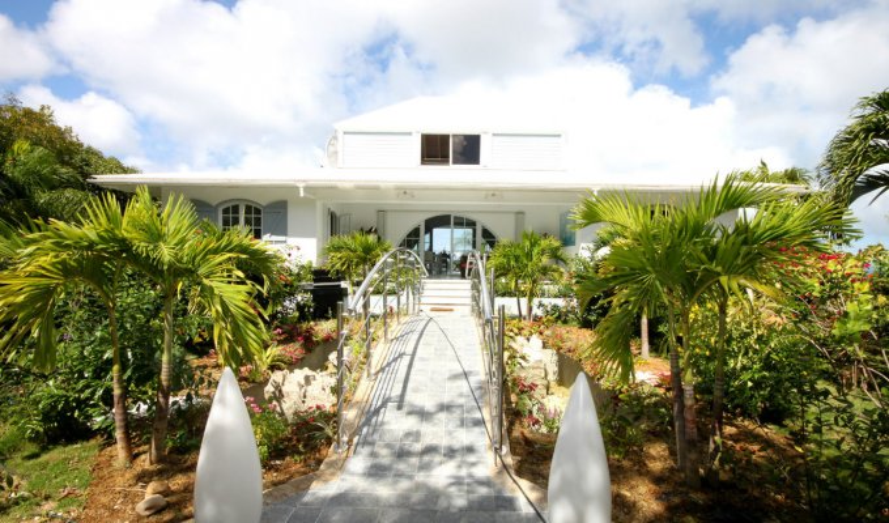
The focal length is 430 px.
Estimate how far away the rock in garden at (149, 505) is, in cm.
321.9
